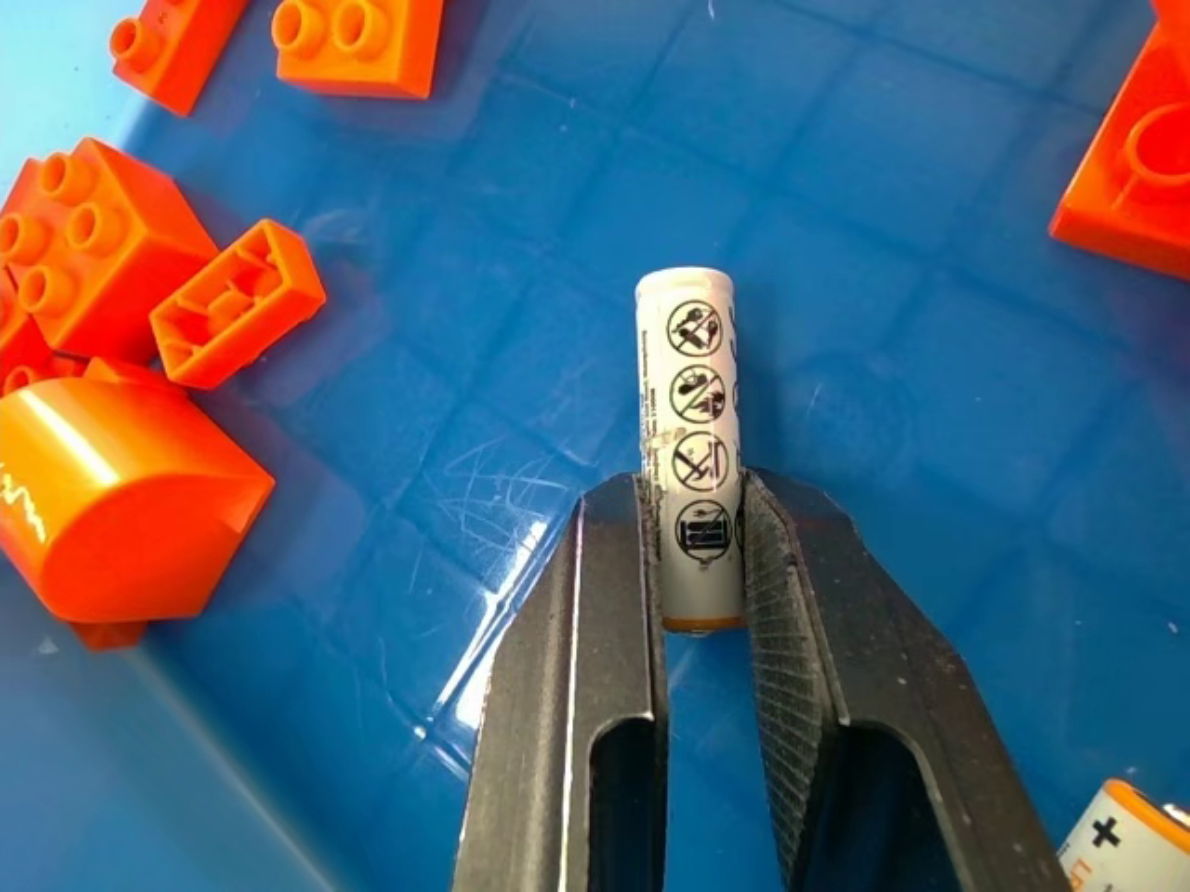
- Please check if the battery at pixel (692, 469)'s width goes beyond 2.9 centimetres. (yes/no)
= No.
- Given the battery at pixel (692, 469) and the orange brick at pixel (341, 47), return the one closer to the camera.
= battery
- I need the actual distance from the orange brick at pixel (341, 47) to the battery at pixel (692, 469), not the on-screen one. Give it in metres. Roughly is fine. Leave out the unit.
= 0.11
